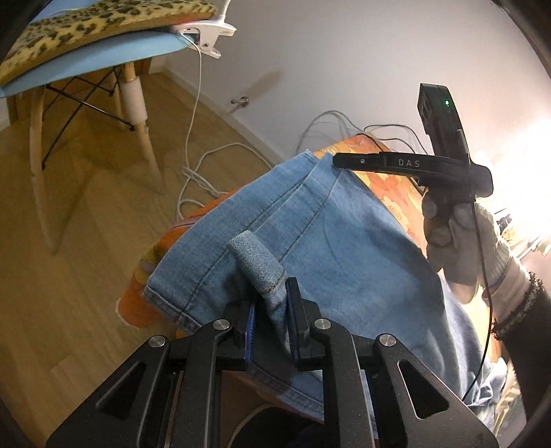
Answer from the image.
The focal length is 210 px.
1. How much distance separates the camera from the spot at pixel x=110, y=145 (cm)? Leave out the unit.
51.9
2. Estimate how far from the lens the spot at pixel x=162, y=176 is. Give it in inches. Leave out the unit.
22.0
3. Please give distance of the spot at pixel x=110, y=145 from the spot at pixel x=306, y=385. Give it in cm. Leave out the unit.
79.6
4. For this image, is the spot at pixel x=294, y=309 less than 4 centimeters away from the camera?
No
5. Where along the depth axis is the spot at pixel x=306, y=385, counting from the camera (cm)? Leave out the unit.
9.2
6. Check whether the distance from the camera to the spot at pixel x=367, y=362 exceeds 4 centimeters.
Yes
